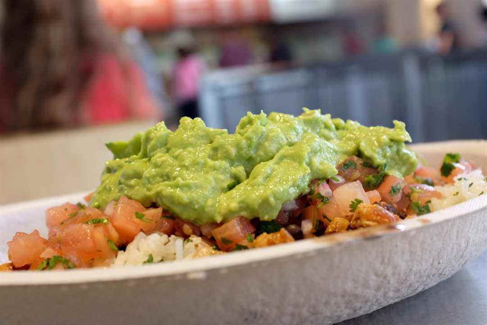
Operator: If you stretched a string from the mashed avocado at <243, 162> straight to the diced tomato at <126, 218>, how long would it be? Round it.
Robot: Around 4 cm.
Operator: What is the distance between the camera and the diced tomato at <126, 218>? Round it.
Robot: Around 28 cm.
